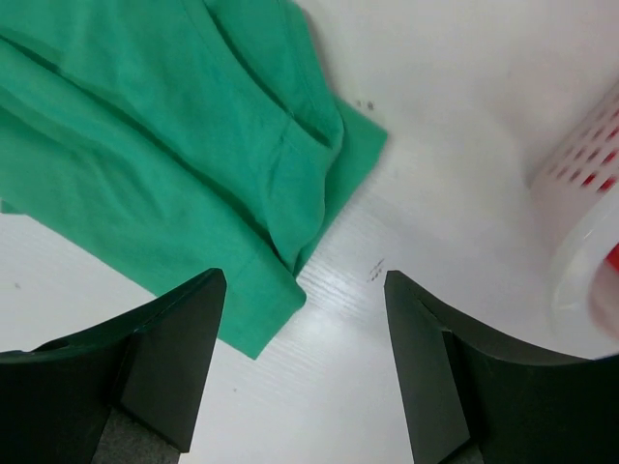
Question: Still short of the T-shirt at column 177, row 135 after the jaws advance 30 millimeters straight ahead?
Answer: yes

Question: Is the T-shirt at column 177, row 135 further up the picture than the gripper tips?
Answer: yes

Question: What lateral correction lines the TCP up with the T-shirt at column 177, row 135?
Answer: left: 67 millimeters

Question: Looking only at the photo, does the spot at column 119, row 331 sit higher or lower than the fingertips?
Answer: lower

